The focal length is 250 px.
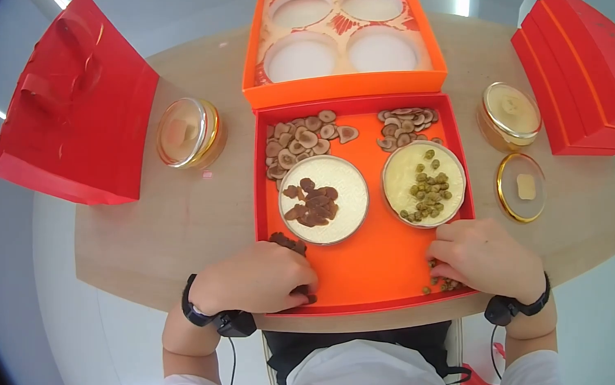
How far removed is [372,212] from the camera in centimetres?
35.4

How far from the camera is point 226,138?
410mm

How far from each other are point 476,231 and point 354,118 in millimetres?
242

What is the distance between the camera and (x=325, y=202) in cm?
32.0

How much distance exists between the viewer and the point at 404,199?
309 millimetres

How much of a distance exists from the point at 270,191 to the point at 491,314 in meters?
0.351

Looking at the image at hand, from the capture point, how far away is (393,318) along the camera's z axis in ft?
1.008

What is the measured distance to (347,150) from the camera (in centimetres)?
36.5

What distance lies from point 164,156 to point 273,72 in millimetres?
232

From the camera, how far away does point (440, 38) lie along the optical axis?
14.84 inches

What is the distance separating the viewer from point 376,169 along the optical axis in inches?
14.04

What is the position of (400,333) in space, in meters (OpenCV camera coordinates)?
(0.176, 0.289, 0.430)

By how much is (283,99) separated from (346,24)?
6.70 inches

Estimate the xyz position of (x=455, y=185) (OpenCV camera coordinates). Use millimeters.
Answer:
(196, -7, 297)

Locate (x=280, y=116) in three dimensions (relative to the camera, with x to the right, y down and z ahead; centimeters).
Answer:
(-4.3, -11.5, 37.3)

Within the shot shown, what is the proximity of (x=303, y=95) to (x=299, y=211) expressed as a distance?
16.4 centimetres

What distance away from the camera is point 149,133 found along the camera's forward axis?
0.455 meters
